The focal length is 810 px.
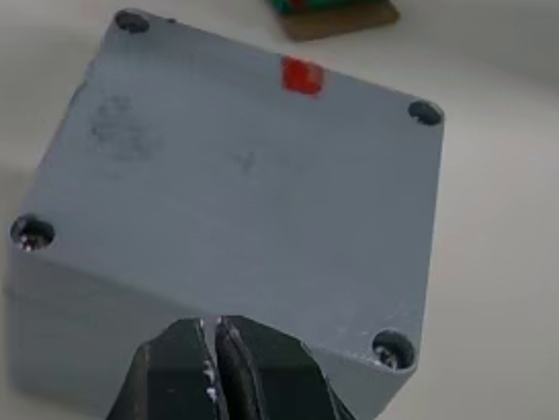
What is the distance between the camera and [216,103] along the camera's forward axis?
0.599 ft

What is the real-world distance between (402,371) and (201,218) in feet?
0.157

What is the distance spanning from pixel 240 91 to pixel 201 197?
33mm

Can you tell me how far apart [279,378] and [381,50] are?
0.242m

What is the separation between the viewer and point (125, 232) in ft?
0.510

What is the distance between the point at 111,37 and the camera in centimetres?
18.5

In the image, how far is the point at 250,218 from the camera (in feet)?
0.527

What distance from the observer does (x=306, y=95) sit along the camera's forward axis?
0.623 feet

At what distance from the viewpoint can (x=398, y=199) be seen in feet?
0.568

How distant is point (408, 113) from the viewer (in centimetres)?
19.1

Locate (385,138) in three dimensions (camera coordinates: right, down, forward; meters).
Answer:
(0.022, -0.015, 0.184)

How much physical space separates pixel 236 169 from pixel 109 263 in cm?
3.6

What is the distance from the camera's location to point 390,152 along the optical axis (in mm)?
181

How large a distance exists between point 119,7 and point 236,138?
0.421ft

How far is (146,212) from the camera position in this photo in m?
0.160

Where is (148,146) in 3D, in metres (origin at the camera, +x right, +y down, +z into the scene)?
(-0.028, -0.013, 0.171)

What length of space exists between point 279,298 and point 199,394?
0.256 ft

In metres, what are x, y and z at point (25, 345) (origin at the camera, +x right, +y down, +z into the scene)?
(-0.056, 0.030, 0.170)
